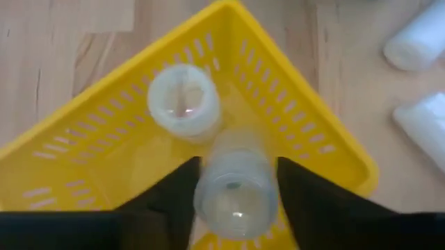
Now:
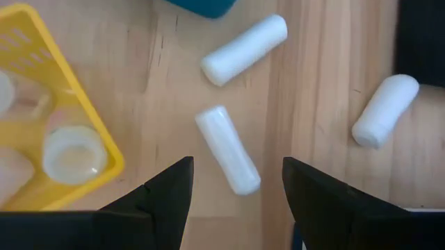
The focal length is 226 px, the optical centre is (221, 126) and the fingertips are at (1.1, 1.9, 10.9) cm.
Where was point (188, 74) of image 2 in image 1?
[366, 65]
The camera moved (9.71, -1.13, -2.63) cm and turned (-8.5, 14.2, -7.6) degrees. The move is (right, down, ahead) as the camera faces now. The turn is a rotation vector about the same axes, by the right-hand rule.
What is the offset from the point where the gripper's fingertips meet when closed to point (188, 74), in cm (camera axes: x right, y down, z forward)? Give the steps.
Same point in image 1: (366, 65)
Lens distortion: small
Corrected for the turn = (366, 65) rotated by (8.5, -14.2, 7.6) degrees = (309, 52)
Parallax in x = 309 − 188 = 121 px
Pixels from centre = 309 − 221 = 88 px
Depth = (focal length × move right − pixels from centre × move ahead) / parallax = (226 × 9.71 − 88 × (-2.63)) / 121 = (2194.46 − (-231.44)) / 121 = 2425.9 / 121 = 20.0 cm
Right of the camera = (x − centre x) × depth / focal length = (188 − 221) × 20.0 / 226 = -2.9 cm
Down from the camera = (y − centre y) × depth / focal length = (74 − 126) × 20.0 / 226 = -4.6 cm
From the fingertips = (right, down, depth) − fingertips = (-2.9, -4.6, 20.0) − (1.1, 1.9, 10.9) = (-4.0, -6.5, 9.1) cm
Would closing now pinch that exact spot? no
